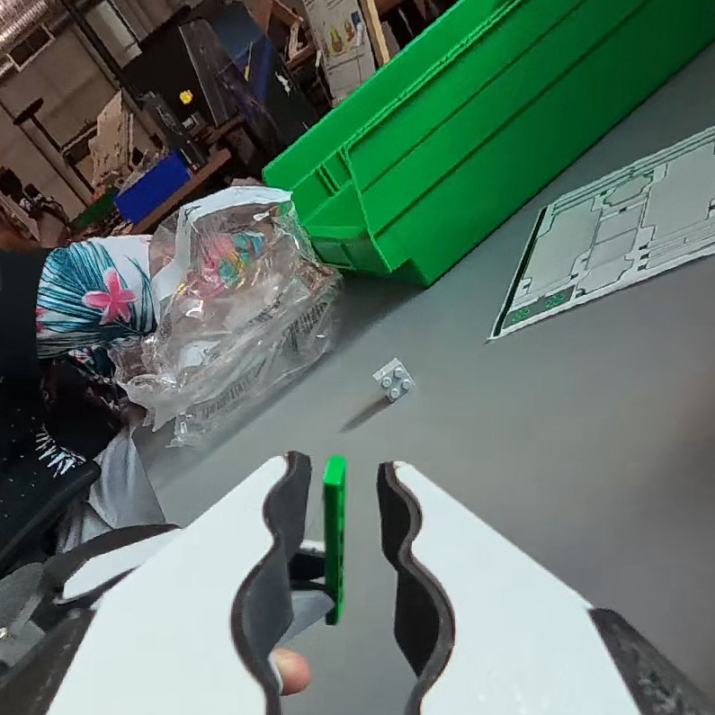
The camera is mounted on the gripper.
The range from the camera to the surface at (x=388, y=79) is 69 cm.
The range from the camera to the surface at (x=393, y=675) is 23 cm.
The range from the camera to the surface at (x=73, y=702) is 7 cm.
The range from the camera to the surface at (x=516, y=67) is 50 cm.
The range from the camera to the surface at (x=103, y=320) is 84 cm.
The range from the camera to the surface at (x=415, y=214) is 50 cm.
